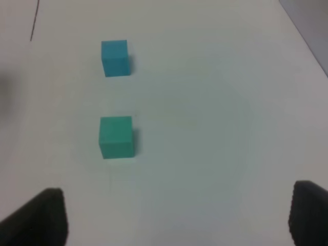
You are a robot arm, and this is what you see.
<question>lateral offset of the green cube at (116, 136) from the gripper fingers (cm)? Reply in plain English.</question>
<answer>Measured left/right from the fingertips, the green cube at (116, 136) sits 5.5 cm to the left.</answer>
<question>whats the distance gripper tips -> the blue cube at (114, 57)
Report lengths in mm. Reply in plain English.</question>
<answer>The Euclidean distance from the gripper fingertips to the blue cube at (114, 57) is 384 mm.</answer>
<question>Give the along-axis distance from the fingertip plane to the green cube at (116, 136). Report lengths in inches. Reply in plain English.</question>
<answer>Depth-wise, along the approach, the green cube at (116, 136) lies in front of the fingers by 9.9 in.</answer>
